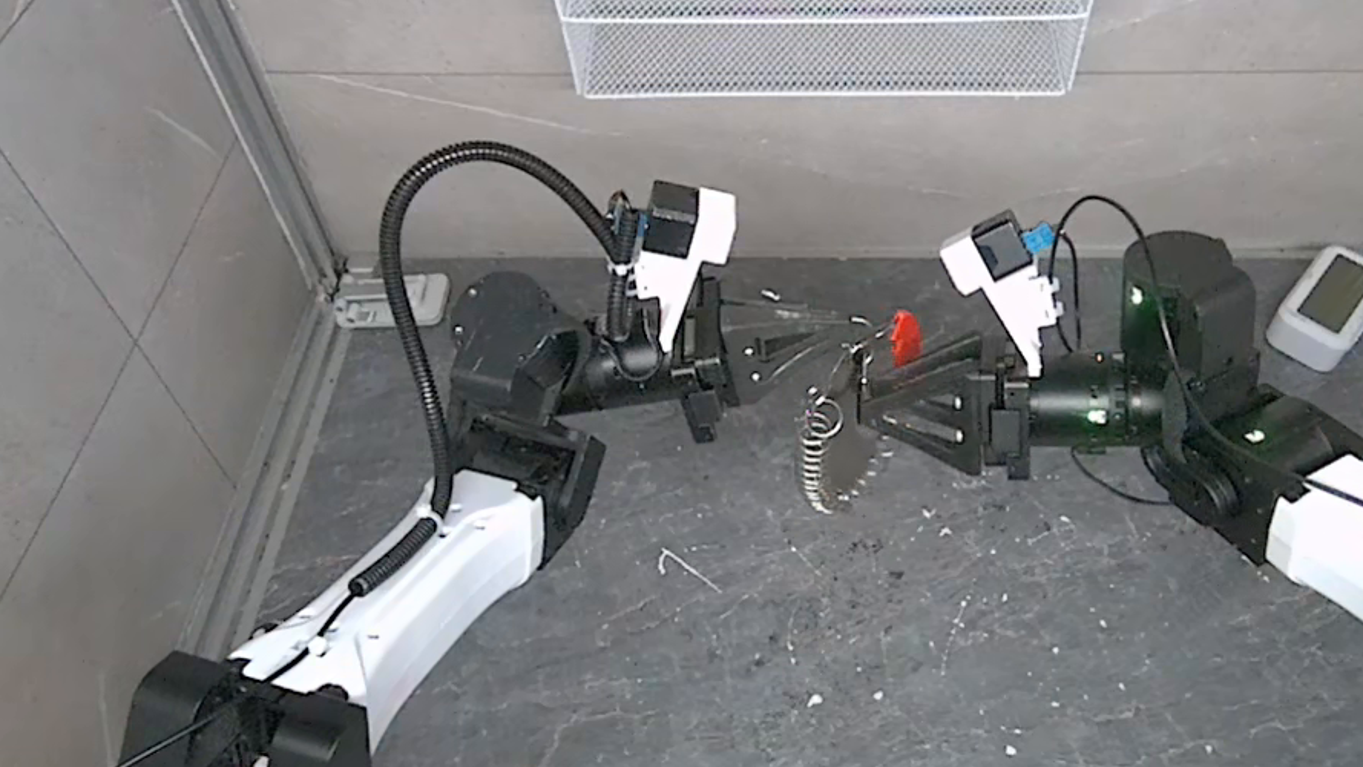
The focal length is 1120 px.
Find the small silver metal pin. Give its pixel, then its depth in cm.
(666, 553), 100.2 cm
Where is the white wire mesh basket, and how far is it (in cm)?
(646, 6), 96.3 cm
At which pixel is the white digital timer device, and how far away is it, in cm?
(1319, 324), 112.7 cm
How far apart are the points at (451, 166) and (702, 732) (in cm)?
53.7
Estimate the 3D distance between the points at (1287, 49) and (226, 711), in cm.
102.6
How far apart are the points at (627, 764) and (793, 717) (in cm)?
13.6
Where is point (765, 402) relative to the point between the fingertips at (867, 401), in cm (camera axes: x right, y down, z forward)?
-6.3, 0.0, -2.0
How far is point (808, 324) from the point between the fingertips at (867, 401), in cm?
7.6
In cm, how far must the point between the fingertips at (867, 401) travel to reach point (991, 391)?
9.2
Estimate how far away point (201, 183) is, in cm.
104.9
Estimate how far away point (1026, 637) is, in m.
0.95
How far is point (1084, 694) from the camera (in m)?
0.92
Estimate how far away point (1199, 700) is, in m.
0.92
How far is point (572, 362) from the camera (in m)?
0.63
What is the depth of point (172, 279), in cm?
99.2
